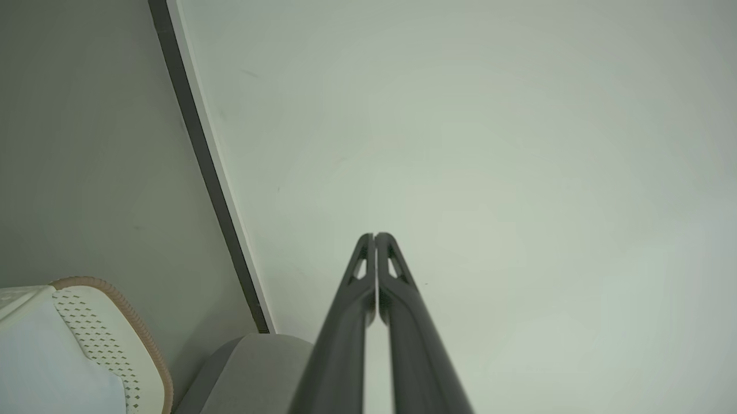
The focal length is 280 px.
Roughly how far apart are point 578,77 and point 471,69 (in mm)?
231

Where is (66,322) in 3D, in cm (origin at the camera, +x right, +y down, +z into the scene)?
(-43.2, 14.6, 37.2)

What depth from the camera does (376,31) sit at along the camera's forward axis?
1.853ft

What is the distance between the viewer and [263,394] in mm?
591

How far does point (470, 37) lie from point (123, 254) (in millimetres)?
805

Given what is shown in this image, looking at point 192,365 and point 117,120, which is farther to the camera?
point 192,365

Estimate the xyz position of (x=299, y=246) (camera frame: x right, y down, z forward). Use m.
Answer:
(-0.207, 0.080, 0.833)

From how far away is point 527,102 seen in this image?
2.002ft

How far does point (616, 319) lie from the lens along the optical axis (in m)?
0.888

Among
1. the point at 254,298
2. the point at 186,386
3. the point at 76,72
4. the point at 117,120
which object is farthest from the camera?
the point at 254,298

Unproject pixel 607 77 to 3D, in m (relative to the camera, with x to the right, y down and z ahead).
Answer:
(0.507, -0.306, 0.569)

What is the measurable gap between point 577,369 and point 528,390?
0.681ft

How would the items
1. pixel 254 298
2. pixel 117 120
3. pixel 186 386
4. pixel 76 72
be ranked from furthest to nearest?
pixel 254 298 > pixel 186 386 > pixel 117 120 > pixel 76 72

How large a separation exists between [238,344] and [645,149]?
1.108 meters

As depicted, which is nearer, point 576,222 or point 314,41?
point 314,41

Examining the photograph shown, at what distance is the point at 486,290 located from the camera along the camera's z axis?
86.8cm

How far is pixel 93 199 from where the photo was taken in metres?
0.454

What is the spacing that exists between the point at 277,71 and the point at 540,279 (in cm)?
91.1

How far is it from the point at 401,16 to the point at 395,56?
2.84 inches

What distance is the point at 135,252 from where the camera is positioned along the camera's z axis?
0.532 meters

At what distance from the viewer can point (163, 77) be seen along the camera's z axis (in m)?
0.604

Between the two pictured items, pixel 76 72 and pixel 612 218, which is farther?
pixel 612 218

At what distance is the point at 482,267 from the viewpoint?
829 millimetres
